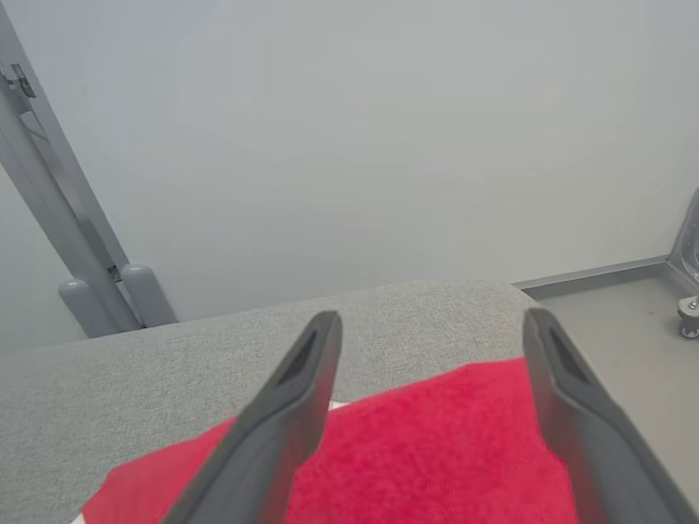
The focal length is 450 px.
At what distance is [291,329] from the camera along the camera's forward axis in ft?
1.15

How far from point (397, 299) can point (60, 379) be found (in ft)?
0.79

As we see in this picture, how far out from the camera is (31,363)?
0.36 meters

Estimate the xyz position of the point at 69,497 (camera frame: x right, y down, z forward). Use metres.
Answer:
(-0.147, 0.125, 0.255)

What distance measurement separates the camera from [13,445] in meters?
0.29

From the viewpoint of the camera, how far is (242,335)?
351 mm

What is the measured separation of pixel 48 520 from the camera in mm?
246

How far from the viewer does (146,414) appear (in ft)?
0.97

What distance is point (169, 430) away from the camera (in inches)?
11.13

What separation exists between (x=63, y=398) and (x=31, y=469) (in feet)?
0.18

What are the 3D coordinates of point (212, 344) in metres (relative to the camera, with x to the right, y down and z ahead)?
(-0.098, 0.061, 0.348)

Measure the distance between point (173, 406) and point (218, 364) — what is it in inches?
1.56

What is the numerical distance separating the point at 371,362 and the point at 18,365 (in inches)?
10.07

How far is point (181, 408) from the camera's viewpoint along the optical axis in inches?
11.68

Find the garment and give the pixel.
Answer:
[436, 468]
